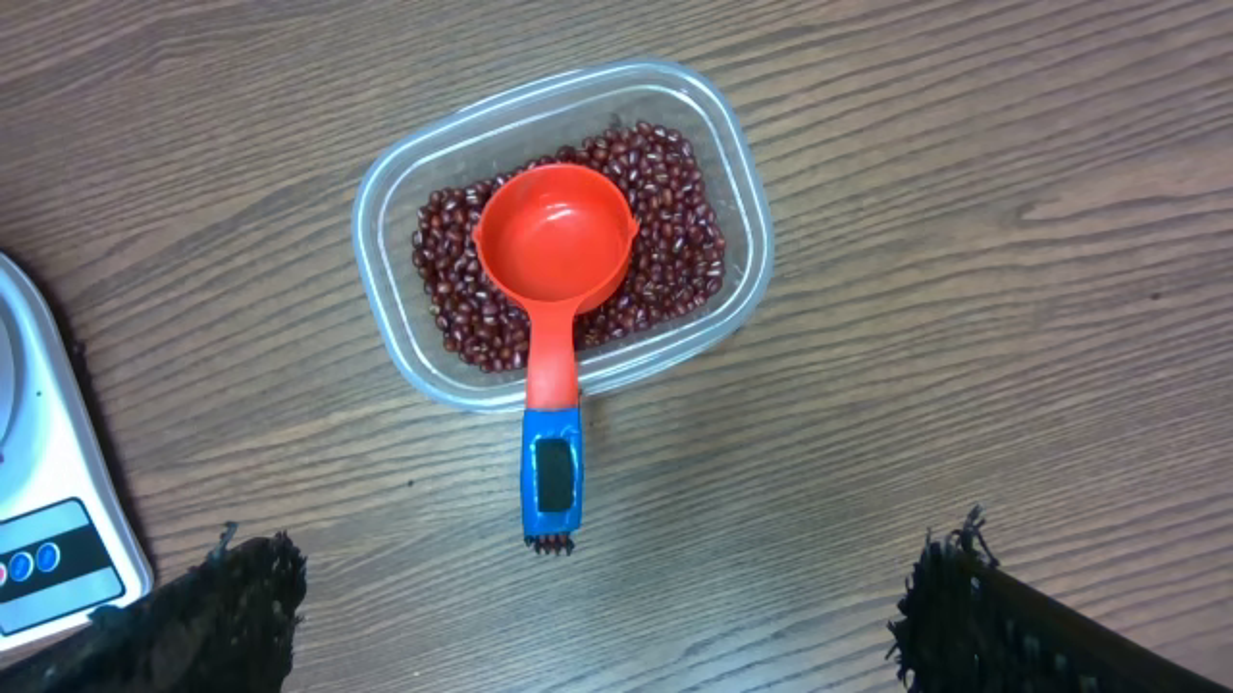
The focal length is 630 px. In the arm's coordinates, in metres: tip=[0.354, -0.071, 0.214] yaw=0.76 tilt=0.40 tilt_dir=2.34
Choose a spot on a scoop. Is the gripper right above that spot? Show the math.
Scoop: pixel (559, 228)
Where the gripper would land: (615, 402)
Gap right in the image: about -0.024 m
Gap up in the image: about 0.081 m
Image right, in the arm's axes = (cos(yaw), sin(yaw)) = (cos(0.76), sin(0.76)) = (0.725, 0.689)
Image up, in the arm's axes = (-sin(yaw), cos(yaw)) = (-0.689, 0.725)
Move = gap right * image right + gap up * image up = -0.024 * (0.725, 0.689) + 0.081 * (-0.689, 0.725) = (-0.073, 0.042) m
Goal = tip + move = (0.354, -0.071) + (-0.073, 0.042) = (0.281, -0.029) m
Distance to move = sqrt((-0.073)^2 + 0.042^2) = 0.084 m
Lined up (within 0.02 m)? 0.084 >= 0.02, so no
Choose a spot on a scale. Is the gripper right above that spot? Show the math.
Scale: pixel (74, 568)
Where the gripper would land: (615, 402)
Gap right in the image: about -0.270 m
Gap up in the image: about -0.083 m
Image right, in the arm's axes = (cos(yaw), sin(yaw)) = (cos(0.76), sin(0.76)) = (0.725, 0.689)
Image up, in the arm's axes = (-sin(yaw), cos(yaw)) = (-0.689, 0.725)
Move = gap right * image right + gap up * image up = -0.270 * (0.725, 0.689) + (-0.083) * (-0.689, 0.725) = (-0.139, -0.246) m
Goal = tip + move = (0.354, -0.071) + (-0.139, -0.246) = (0.215, -0.317) m
Distance to move = sqrt((-0.139)^2 + (-0.246)^2) = 0.283 m
Lined up (within 0.02 m)? 0.283 >= 0.02, so no
